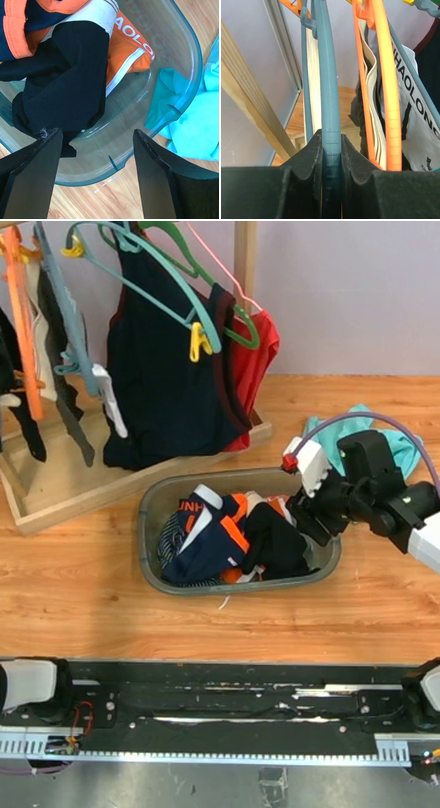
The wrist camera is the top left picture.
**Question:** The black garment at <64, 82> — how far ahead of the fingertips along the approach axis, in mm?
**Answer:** 62 millimetres

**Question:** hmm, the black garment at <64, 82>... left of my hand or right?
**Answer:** left

